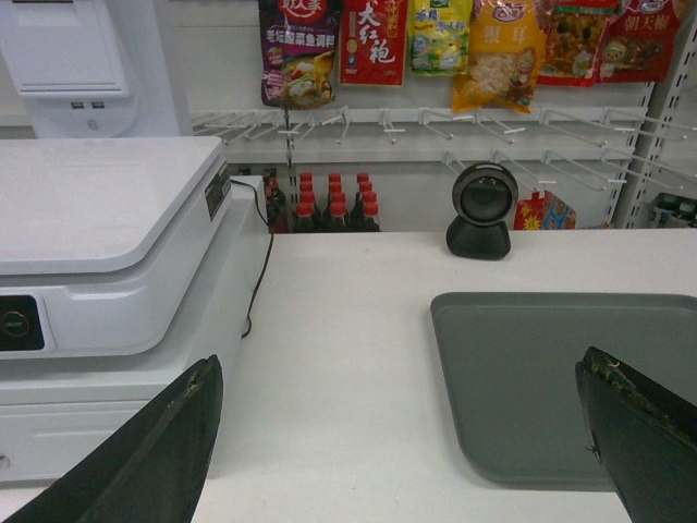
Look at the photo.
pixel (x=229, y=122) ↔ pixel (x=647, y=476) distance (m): 1.07
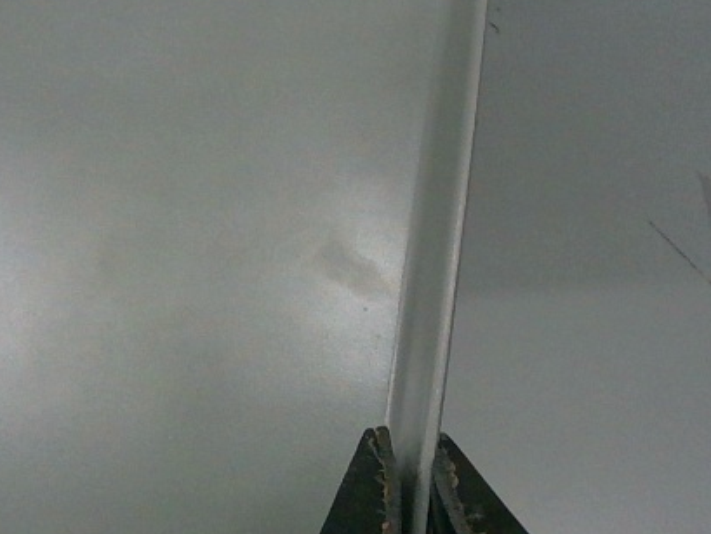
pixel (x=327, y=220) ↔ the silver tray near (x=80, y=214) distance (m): 0.05
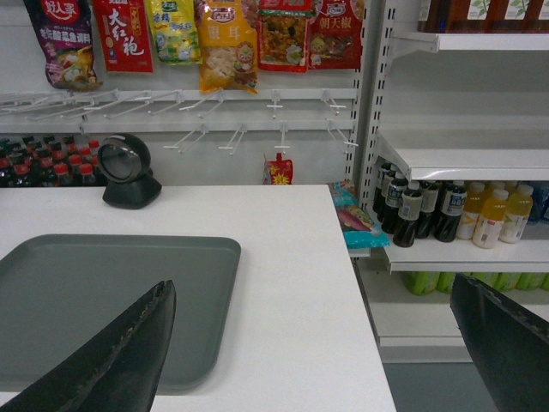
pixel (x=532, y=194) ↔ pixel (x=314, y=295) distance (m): 0.89
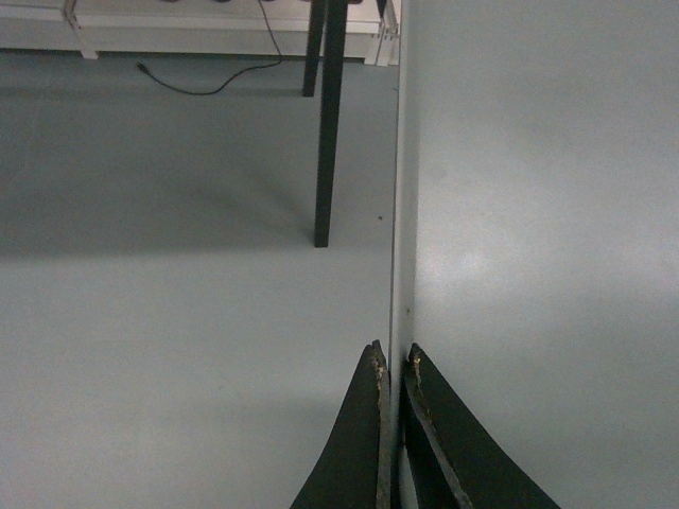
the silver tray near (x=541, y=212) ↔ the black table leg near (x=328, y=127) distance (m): 0.77
